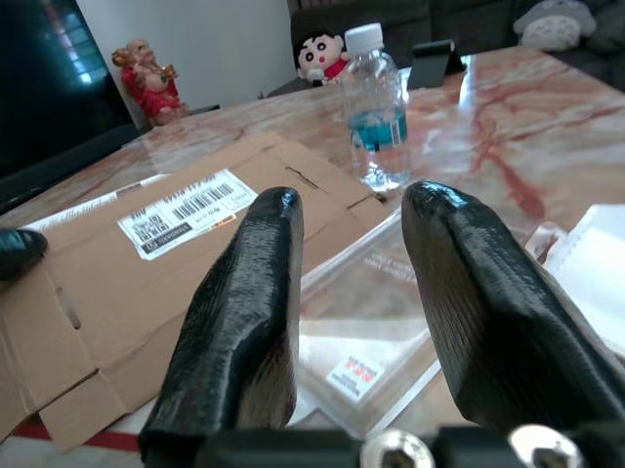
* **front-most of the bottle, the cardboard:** The cardboard.
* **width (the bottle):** 2.0 inches.
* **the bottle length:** 5.3 inches.
